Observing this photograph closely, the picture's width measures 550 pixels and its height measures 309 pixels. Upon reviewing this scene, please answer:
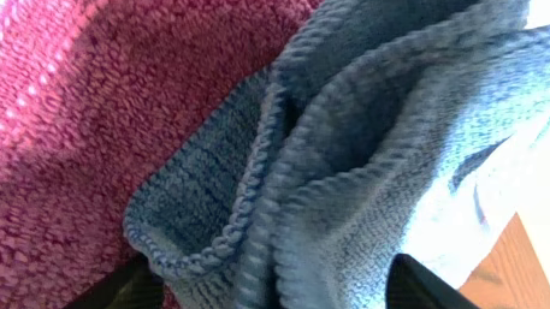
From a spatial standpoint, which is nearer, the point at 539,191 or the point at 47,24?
the point at 47,24

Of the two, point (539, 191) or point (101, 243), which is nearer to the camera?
point (101, 243)

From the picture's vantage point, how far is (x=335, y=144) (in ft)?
0.304

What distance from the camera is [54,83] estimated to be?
8.2 centimetres

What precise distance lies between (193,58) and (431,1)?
0.193ft

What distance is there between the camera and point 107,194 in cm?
9.7

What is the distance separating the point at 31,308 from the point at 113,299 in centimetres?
3.4

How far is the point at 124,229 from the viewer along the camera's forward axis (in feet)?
0.327

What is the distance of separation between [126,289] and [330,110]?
0.057m

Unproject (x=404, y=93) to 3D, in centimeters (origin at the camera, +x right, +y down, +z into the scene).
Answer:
(3.0, -1.4, 9.1)

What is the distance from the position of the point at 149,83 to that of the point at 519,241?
431mm

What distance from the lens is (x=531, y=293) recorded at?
44.5cm

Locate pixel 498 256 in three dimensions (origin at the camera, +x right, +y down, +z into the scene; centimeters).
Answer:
(21.2, 9.7, 37.6)

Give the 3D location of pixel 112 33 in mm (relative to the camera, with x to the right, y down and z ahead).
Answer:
(-36, -27, 85)

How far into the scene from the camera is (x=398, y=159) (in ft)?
0.300

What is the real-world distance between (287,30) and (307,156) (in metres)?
0.035

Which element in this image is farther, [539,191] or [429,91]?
[539,191]

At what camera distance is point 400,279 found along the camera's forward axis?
0.287ft

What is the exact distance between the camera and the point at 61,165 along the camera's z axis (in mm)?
88

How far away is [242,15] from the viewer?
96 millimetres
